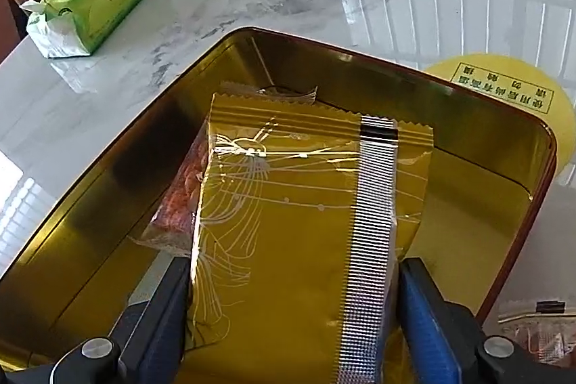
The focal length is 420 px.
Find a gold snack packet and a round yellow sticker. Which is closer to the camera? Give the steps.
Gold snack packet: at (297, 240), depth ≈ 10.2 cm
Round yellow sticker: at (533, 99), depth ≈ 19.9 cm
Compare the depths: 10.2 < 19.9
Closer: gold snack packet
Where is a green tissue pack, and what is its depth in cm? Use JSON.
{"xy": [93, 3], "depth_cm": 35.9}
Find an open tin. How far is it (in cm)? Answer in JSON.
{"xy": [40, 240], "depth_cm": 17.4}
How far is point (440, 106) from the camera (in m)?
0.167
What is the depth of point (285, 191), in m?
0.107
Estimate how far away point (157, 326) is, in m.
0.081
